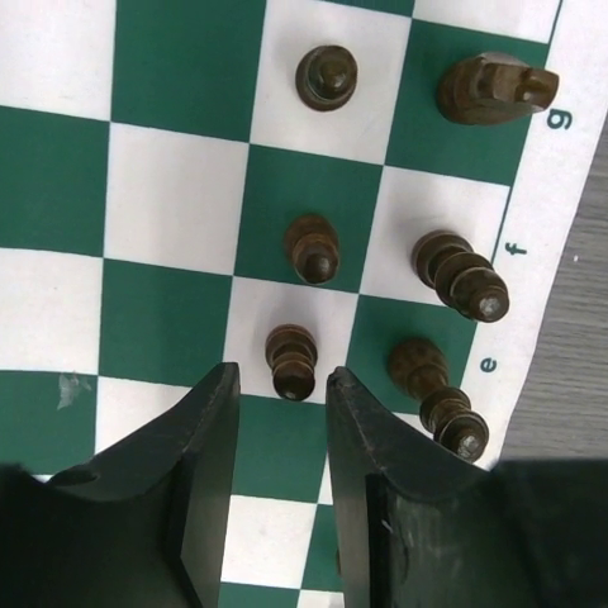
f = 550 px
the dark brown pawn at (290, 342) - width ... 1.3 centimeters
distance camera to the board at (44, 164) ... 14.4 centimeters
